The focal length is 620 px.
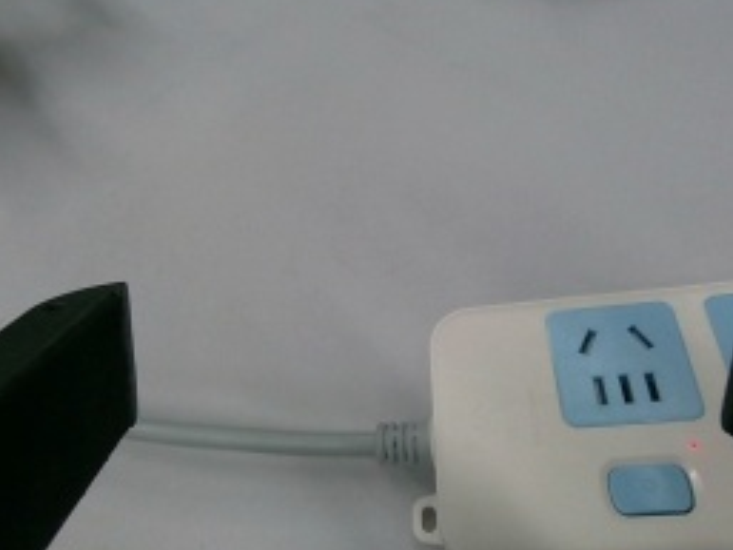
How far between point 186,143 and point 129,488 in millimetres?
165

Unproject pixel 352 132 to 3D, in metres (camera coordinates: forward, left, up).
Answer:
(0.279, 0.006, 0.065)

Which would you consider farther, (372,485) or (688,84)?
(688,84)

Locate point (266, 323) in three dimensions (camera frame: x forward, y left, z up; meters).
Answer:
(0.231, 0.037, -0.018)

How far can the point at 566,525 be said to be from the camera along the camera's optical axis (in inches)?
5.75

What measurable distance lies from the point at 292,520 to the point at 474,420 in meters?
0.067

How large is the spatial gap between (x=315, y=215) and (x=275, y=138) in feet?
0.182

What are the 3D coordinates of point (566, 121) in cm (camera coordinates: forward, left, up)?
(25.5, -8.3, 6.4)

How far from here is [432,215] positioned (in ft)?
0.795

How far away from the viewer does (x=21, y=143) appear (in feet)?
1.092

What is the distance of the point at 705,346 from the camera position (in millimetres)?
162

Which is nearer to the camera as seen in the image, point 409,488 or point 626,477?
point 626,477

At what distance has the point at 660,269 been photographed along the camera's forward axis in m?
0.209

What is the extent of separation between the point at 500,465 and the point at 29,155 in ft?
0.962

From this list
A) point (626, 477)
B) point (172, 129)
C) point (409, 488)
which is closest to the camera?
point (626, 477)

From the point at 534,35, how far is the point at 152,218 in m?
0.196

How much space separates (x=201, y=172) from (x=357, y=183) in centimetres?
7.8

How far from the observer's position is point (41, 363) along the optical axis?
70mm

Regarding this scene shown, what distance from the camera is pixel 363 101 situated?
0.289m

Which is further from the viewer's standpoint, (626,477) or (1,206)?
(1,206)

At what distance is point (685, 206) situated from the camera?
0.220m

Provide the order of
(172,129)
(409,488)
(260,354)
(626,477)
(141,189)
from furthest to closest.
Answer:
(172,129), (141,189), (260,354), (409,488), (626,477)

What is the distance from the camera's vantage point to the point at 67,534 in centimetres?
20.2
